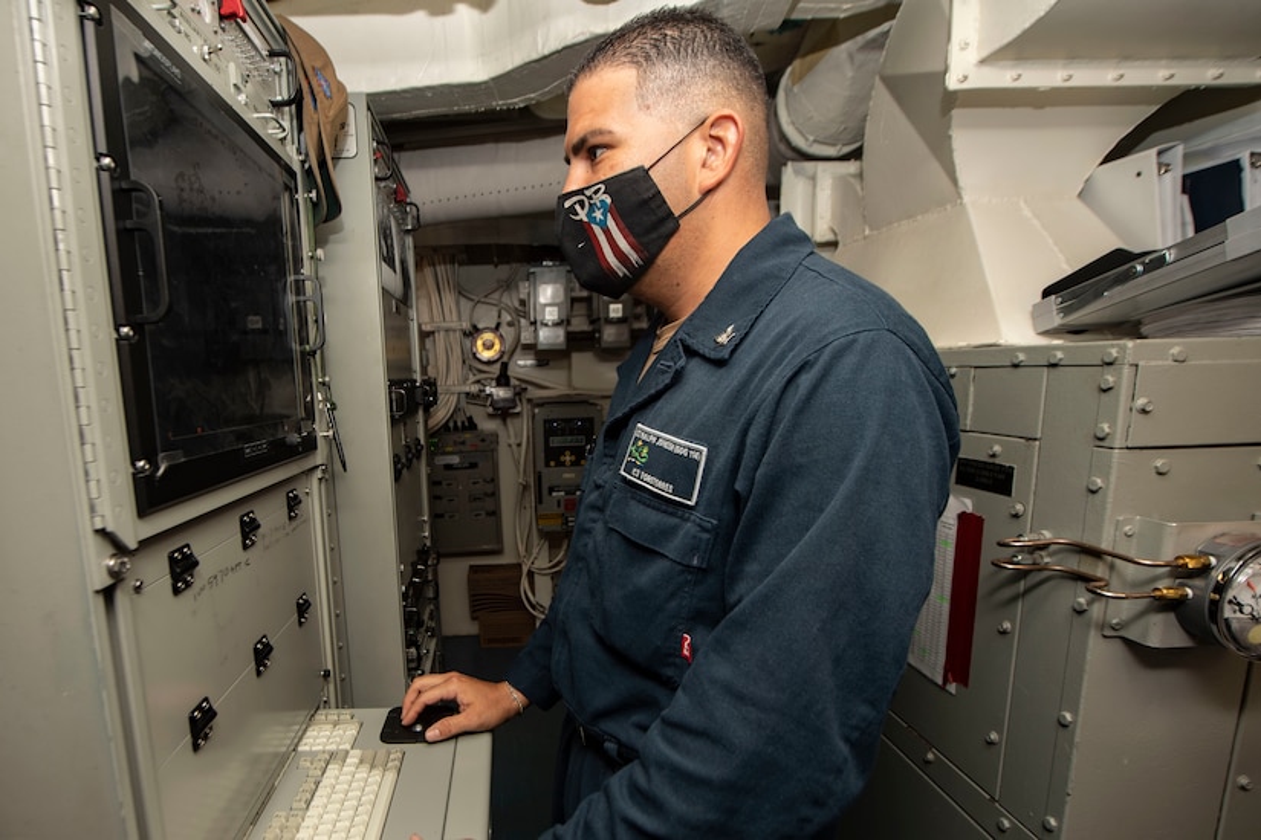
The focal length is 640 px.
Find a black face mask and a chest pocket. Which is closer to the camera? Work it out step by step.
Black face mask: pixel (616, 228), depth: about 54.5 cm
Chest pocket: pixel (650, 579), depth: about 47.1 cm
Comparison: 47.1 < 54.5
Closer to the camera: chest pocket
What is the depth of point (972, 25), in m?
0.73
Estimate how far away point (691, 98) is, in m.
0.52
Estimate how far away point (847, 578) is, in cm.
37.5
